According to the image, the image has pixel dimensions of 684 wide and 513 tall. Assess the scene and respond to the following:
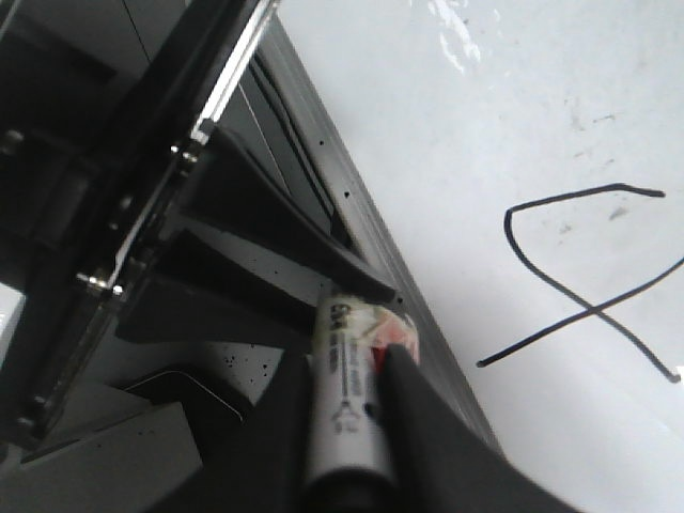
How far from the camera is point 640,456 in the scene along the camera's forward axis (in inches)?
8.00

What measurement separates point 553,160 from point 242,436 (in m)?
0.18

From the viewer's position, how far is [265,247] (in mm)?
147

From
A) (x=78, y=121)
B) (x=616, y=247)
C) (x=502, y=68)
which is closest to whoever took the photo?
(x=78, y=121)

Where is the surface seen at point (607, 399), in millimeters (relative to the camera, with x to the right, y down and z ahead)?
(104, 61, 209)

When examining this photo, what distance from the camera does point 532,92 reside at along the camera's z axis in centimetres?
22.1

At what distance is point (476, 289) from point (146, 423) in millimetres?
673

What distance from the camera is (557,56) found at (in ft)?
0.71

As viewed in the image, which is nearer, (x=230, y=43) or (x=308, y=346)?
(x=230, y=43)

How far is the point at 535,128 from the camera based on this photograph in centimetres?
22.1

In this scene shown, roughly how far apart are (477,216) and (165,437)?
2.307 ft

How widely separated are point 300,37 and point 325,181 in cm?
8.5

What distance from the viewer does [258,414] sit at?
0.279 feet

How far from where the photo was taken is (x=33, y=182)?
0.382ft

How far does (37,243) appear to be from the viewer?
126mm

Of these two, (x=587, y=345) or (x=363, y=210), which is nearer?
(x=587, y=345)

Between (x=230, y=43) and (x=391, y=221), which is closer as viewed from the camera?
(x=230, y=43)

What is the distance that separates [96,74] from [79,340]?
7.0 centimetres

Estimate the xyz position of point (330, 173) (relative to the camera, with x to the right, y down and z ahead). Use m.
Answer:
(-0.008, -0.038, 0.280)

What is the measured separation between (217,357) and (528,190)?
1.01 m

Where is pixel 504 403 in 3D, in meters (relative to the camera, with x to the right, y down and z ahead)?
(0.070, 0.070, 0.233)

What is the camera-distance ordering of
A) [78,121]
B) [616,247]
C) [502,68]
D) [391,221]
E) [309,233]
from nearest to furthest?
1. [78,121]
2. [309,233]
3. [616,247]
4. [502,68]
5. [391,221]

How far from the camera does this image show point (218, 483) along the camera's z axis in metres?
0.07
